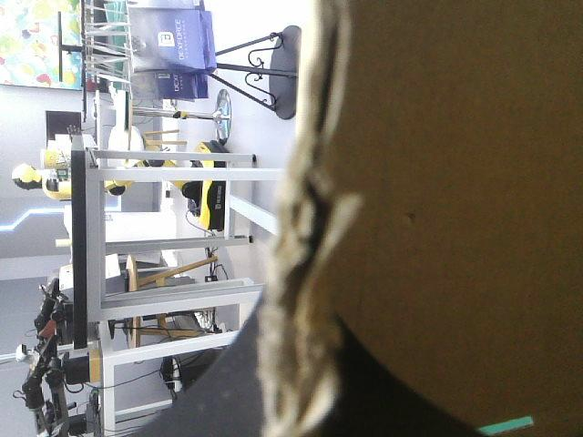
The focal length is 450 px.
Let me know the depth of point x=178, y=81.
~2.641 m
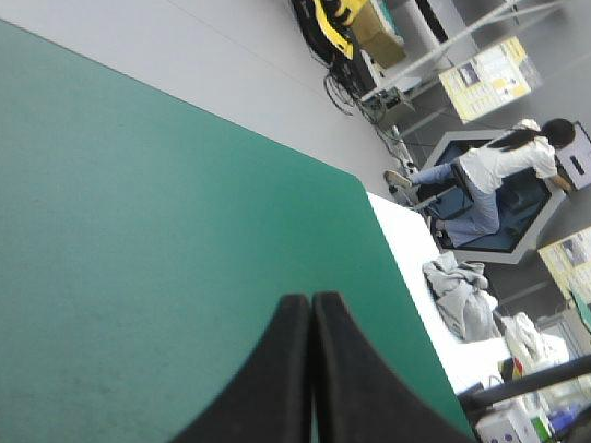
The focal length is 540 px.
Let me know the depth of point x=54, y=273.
~0.416 m
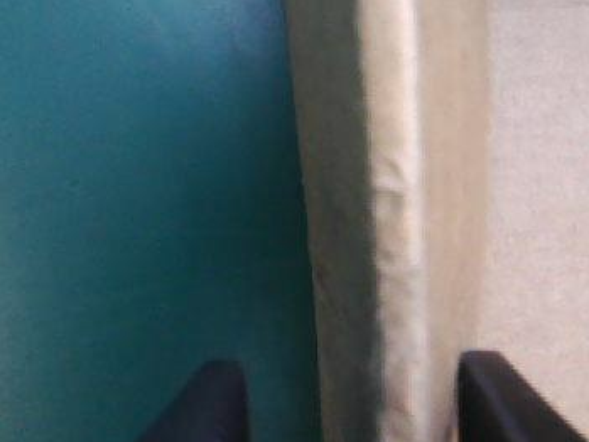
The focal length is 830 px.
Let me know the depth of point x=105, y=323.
~0.188 m
